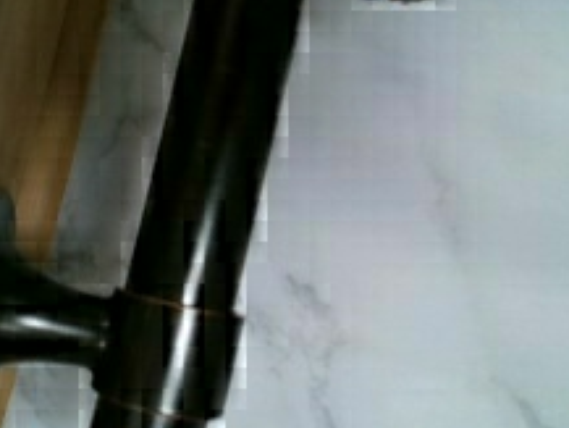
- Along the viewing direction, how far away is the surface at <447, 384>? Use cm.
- About 24.0 cm.
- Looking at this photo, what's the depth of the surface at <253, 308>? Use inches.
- About 9.3 in.
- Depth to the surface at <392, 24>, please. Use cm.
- About 24.8 cm.
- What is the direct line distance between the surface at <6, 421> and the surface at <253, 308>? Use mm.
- About 77 mm.
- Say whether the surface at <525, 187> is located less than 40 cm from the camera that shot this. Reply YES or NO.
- YES.
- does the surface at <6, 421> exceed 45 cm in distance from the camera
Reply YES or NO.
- NO.
